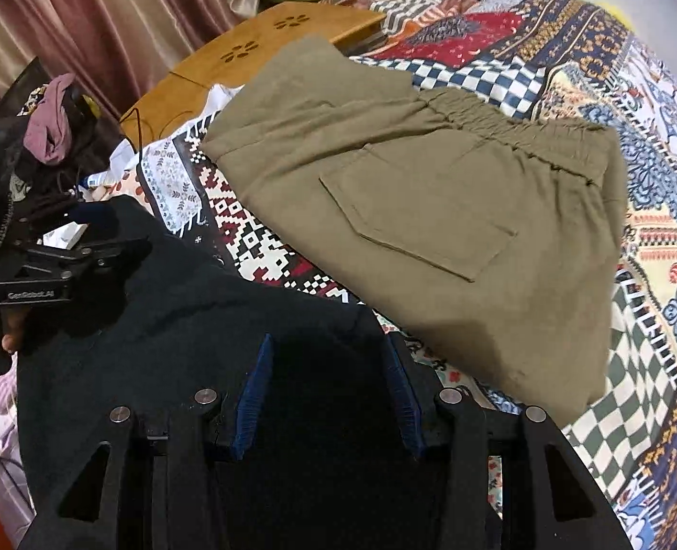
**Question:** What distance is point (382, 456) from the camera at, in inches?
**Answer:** Depth: 4 inches.

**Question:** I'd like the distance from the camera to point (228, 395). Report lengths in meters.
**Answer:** It's about 0.08 meters away.

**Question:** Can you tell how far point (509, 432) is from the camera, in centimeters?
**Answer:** Maybe 6 centimeters.

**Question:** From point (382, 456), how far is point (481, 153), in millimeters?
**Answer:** ~173 millimeters

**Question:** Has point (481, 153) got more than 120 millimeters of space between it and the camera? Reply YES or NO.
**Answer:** YES.

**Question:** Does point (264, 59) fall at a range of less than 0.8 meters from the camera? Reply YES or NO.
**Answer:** YES.

